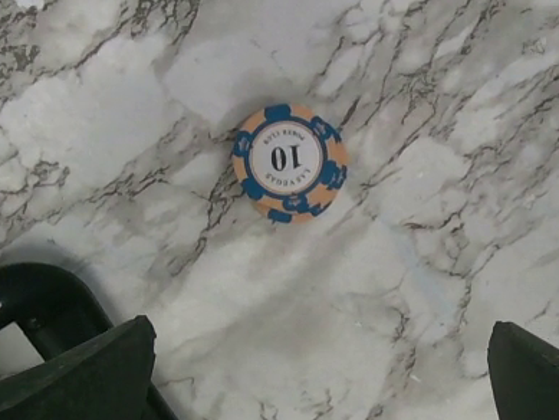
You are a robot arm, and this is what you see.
Question: How wide must the gripper open to fit around the blue-and-cream poker chip at (288, 151)? Roughly is fine.
Answer: 5 cm.

Question: Depth reading at the blue-and-cream poker chip at (288, 151)?
(A) 38 cm (B) 21 cm
Answer: B

